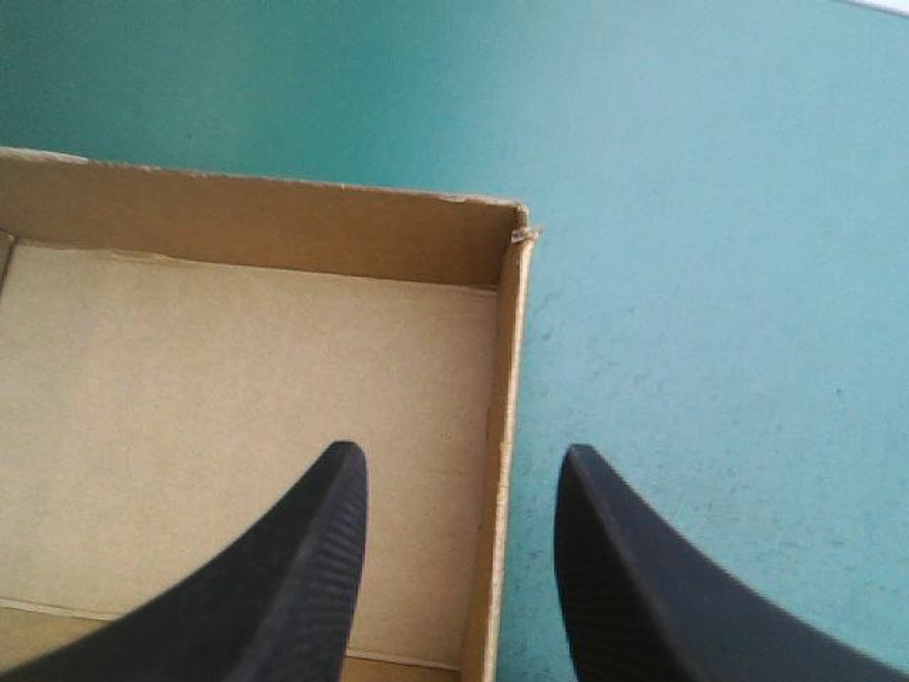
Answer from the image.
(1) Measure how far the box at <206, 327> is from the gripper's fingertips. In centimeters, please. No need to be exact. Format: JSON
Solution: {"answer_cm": 28}
